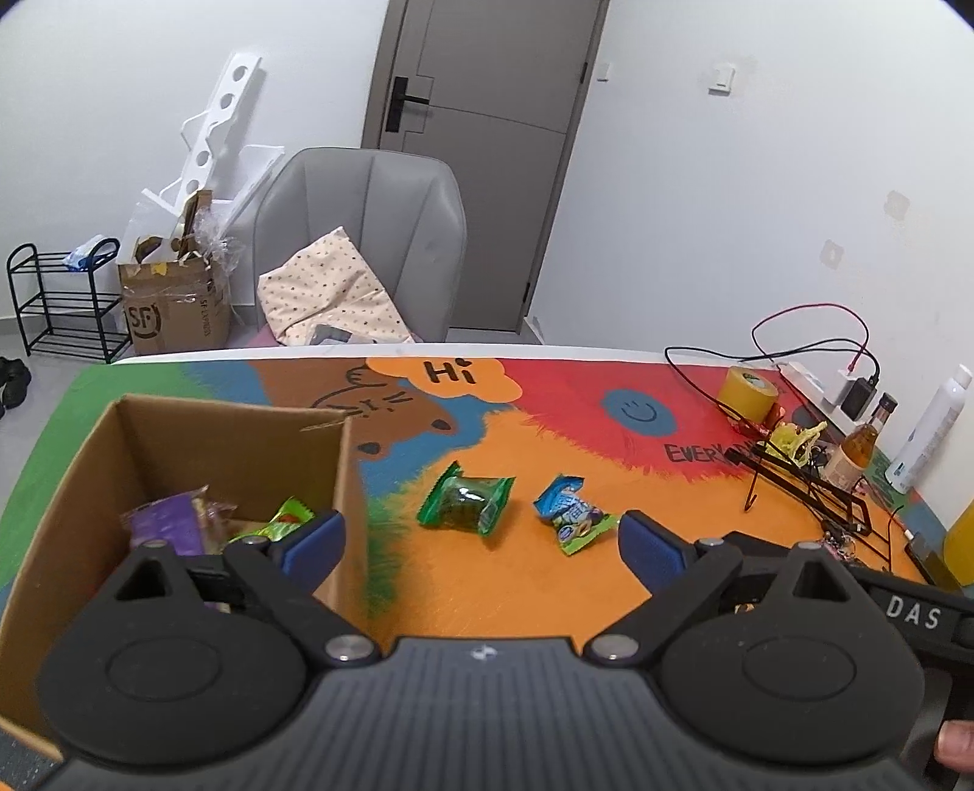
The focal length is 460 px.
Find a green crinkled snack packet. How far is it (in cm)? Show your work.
Position in the image: (465, 498)
Edges: (430, 492), (503, 511)
Apparent span = sqrt((503 - 430)^2 + (511 - 492)^2) = 75 px
Actual span ≈ 5.4 cm
Depth = focal length * actual span / apparent span = 460 * 5.4 / 75 = 33.1 cm
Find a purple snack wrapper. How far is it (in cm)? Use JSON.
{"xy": [167, 522], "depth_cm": 19.1}
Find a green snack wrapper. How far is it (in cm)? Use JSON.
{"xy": [282, 518], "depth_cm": 26.2}
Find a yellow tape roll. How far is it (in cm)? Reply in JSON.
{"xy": [747, 392], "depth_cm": 52.2}
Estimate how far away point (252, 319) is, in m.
1.734
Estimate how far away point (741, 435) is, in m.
0.513
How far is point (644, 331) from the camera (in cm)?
135.8
